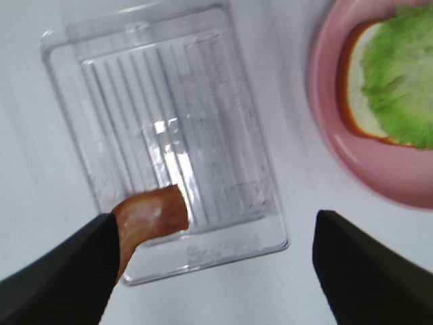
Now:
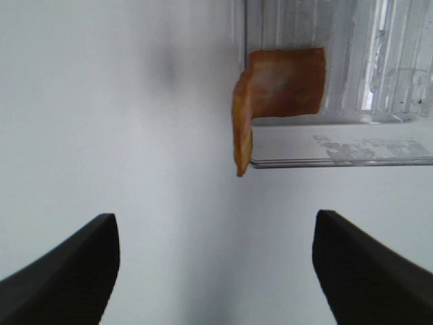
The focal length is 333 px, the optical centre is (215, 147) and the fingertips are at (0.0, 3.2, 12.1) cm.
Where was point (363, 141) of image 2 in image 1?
[220, 244]
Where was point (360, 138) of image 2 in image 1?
[220, 241]
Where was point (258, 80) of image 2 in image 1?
[137, 215]
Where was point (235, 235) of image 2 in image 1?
out of view
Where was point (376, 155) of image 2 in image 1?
[221, 256]
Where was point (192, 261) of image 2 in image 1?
out of view
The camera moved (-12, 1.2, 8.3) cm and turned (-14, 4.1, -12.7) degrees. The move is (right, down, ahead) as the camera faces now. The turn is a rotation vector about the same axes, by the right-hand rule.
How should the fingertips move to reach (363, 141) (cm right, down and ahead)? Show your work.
Same point in image 1: (220, 244)
Lens distortion: small
With the camera's turn undone = (220, 244) rotated by (14, -4.1, 12.7) degrees = (185, 157)
Parallax in x = 185 - 363 = -178 px
Pixels from centre = 185 - 215 = -30 px
Depth = (focal length * move right - pixels from centre * move ahead) / parallax = (333 * (-12) - (-30) * 8.3) / (-178) = (-3996 - (-249)) / (-178) = -3747 / (-178) = 21.1 cm
Right of the camera = (x - centre x) * depth / focal length = (363 - 215) * 21.1 / 333 = 9.4 cm
Down from the camera = (y - centre y) * depth / focal length = (141 - 147) * 21.1 / 333 = -0.4 cm
From the fingertips = (right, down, depth) - fingertips = (9.4, -0.4, 21.1) - (0.0, 3.2, 12.1) = (9.4, -3.6, 9.0) cm
Between the fingers? no
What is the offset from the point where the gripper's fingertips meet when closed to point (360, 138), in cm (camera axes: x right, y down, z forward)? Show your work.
Same point in image 1: (220, 241)
Lens distortion: small
With the camera's turn undone = (220, 241) rotated by (14, -4.1, 12.7) degrees = (185, 154)
Parallax in x = 185 - 360 = -175 px
Pixels from centre = 185 - 215 = -30 px
Depth = (focal length * move right - pixels from centre * move ahead) / parallax = (333 * (-12) - (-30) * 8.3) / (-175) = (-3996 - (-249)) / (-175) = -3747 / (-175) = 21.4 cm
Right of the camera = (x - centre x) * depth / focal length = (360 - 215) * 21.4 / 333 = 9.3 cm
Down from the camera = (y - centre y) * depth / focal length = (138 - 147) * 21.4 / 333 = -0.6 cm
From the fingertips = (right, down, depth) - fingertips = (9.3, -0.6, 21.4) - (0.0, 3.2, 12.1) = (9.3, -3.8, 9.3) cm
Between the fingers? no
